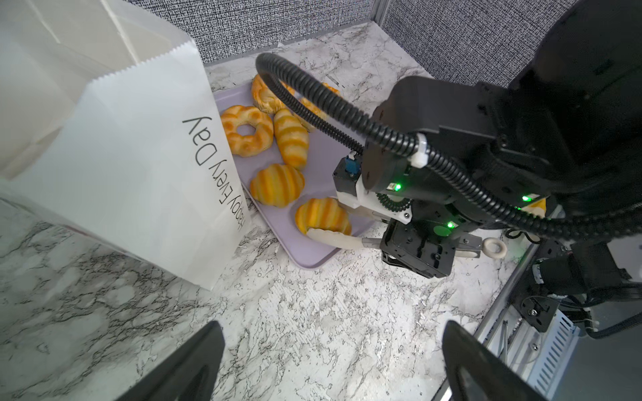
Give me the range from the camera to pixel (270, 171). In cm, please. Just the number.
35.9
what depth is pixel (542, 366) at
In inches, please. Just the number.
14.4
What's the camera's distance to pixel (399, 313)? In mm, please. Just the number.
356
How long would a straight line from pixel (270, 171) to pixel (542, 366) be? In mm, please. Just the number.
533
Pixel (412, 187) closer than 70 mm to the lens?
Nope.
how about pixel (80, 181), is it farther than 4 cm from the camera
Yep.
